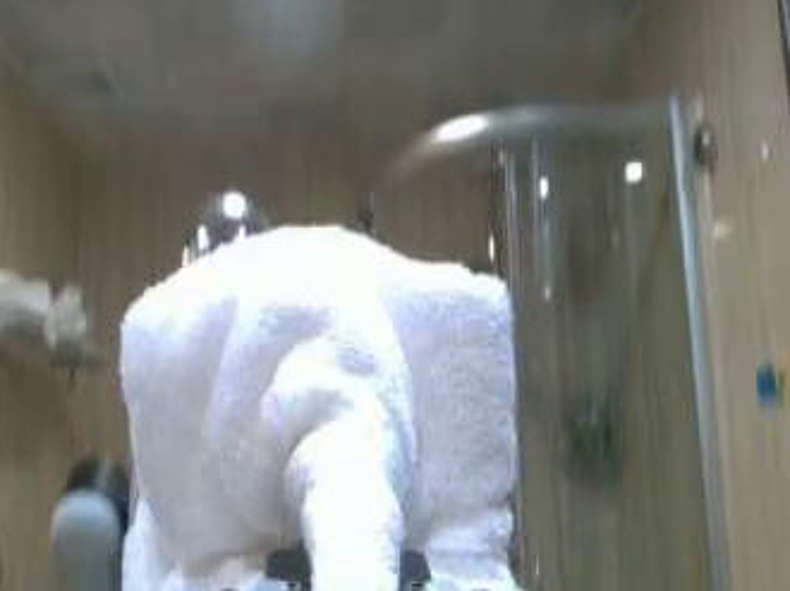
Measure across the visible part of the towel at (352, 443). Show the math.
Real span: about 12.0 cm
Edges: (132, 443), (513, 443)
Span in pixels = 513 - 132 = 381 px
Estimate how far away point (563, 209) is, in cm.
213.6
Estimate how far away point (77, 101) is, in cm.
264.4
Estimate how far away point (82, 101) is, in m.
2.645
